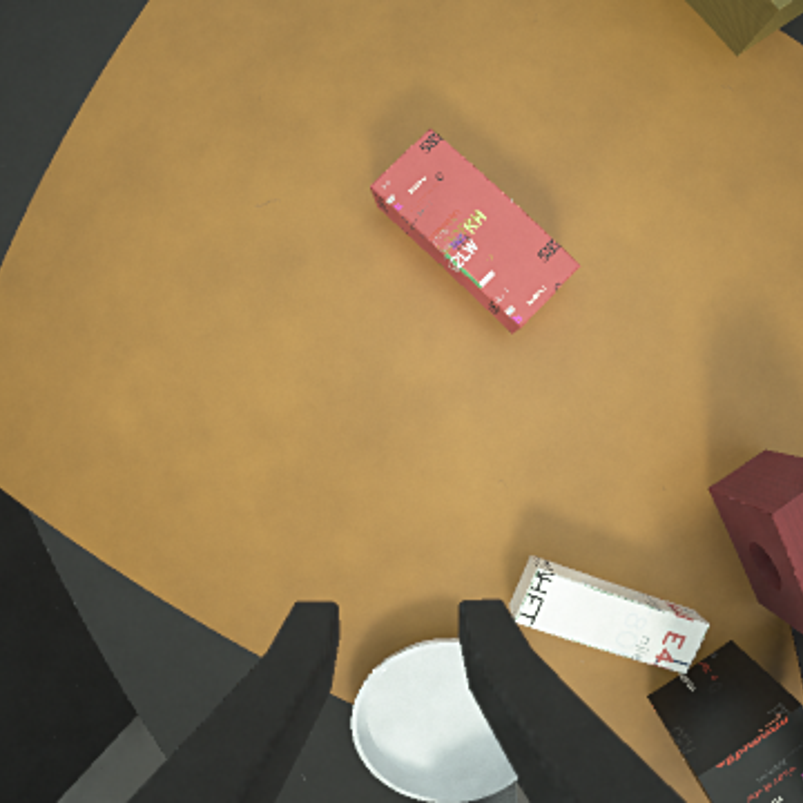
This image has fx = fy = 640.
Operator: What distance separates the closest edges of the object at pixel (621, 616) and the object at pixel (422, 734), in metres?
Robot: 0.019
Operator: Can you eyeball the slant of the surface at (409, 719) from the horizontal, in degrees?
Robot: 0
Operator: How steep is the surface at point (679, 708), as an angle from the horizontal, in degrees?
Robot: 90
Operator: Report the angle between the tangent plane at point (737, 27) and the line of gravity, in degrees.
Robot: 0
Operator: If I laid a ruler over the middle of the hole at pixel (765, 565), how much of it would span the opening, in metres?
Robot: 0.027
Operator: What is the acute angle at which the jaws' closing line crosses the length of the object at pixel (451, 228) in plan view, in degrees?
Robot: 44
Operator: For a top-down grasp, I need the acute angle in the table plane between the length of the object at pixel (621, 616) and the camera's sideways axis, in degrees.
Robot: 21
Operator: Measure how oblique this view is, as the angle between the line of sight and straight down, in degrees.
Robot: 4
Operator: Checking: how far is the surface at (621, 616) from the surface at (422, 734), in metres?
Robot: 0.117
